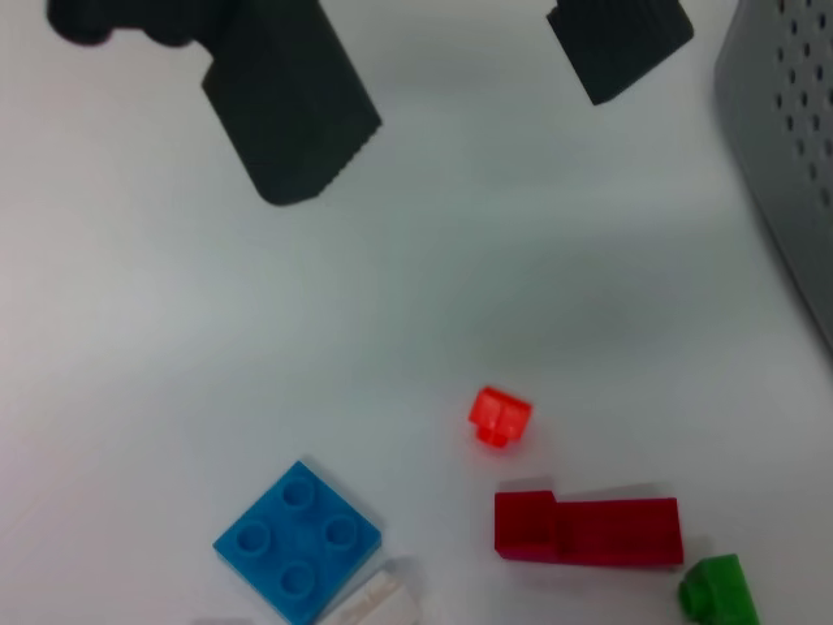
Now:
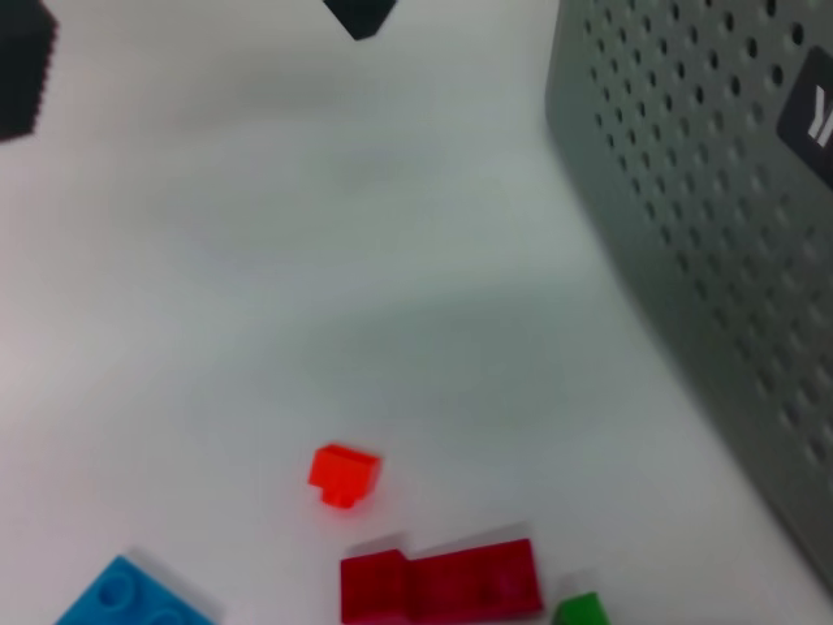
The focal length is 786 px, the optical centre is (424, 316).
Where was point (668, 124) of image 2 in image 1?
out of view
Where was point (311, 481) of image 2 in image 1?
[471, 418]
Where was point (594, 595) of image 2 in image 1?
[734, 557]
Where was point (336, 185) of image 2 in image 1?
[498, 139]
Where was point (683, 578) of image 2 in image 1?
[815, 553]
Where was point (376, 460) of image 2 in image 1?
[529, 406]
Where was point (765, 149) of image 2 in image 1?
out of view
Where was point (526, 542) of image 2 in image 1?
[673, 501]
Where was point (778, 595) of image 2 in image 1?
out of view
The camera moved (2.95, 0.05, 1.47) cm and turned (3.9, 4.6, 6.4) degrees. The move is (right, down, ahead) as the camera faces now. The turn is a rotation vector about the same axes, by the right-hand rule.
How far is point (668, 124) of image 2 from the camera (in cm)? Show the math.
Match in image 1: out of view, so can't triangulate
Depth ≈ 21.4 cm
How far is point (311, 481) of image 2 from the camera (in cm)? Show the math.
Match in image 1: (471, 418)
Lens distortion: small
With the camera's turn undone = (471, 418) rotated by (-3.9, -4.6, -6.4) degrees = (422, 470)
Shift in x = 422 − 311 = 111 px
Pixels from centre = 422 − 424 = -2 px
Depth = (focal length × move right − pixels from centre × move ahead) ÷ shift = (786 × 2.95 − (-2) × 1.47) ÷ 111 = (2318.7 − (-2.94)) ÷ 111 = 2321.64 ÷ 111 = 20.9 cm
